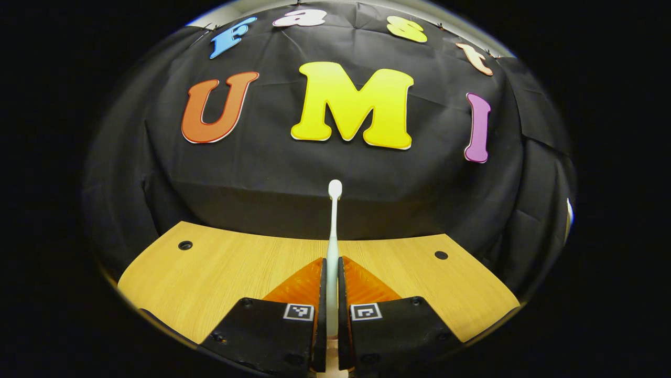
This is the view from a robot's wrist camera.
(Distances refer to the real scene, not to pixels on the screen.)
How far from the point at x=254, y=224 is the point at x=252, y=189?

About 125 mm.

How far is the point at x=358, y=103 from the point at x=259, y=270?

Roughly 538 mm in a straight line.

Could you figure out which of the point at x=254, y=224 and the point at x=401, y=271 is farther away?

The point at x=254, y=224, I'd say.

